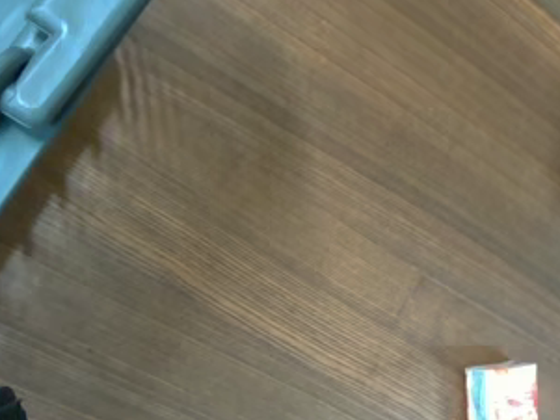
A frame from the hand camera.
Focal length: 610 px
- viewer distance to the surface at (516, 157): 49.8 centimeters
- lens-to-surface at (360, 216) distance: 44.7 centimeters
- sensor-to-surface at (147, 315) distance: 39.4 centimeters
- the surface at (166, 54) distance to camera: 42.1 centimeters
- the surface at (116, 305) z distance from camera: 38.9 centimeters
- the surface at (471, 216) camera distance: 47.6 centimeters
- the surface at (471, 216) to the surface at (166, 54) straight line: 26.3 centimeters
